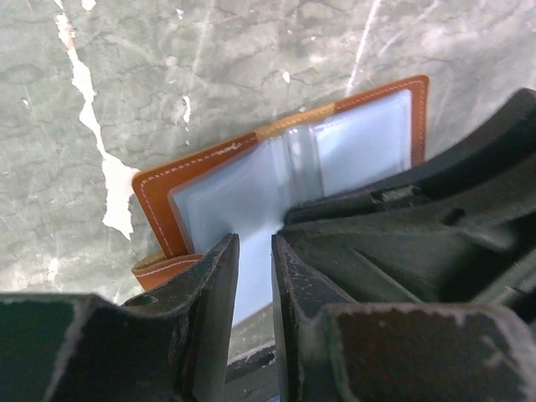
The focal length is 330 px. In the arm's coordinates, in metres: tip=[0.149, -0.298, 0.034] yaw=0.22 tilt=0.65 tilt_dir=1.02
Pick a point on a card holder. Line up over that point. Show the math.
Card holder: pixel (251, 180)
Where the gripper would land: (251, 226)
Gap right in the image ≈ 0.000 m
Gap up in the image ≈ 0.025 m
Image right, in the arm's axes = (cos(yaw), sin(yaw)) = (cos(0.22), sin(0.22)) = (0.976, 0.218)
Image up, in the arm's axes = (-sin(yaw), cos(yaw)) = (-0.218, 0.976)
Move = gap right × image right + gap up × image up = 0.000 × (0.976, 0.218) + 0.025 × (-0.218, 0.976) = (-0.005, 0.024) m
Target = tip + move = (0.149, -0.298) + (-0.005, 0.024) = (0.144, -0.274) m
Length of the move = √((-0.005)² + 0.024²) = 0.025 m
Lined up before the move (within 0.02 m)? 0.025 ≥ 0.02, so no
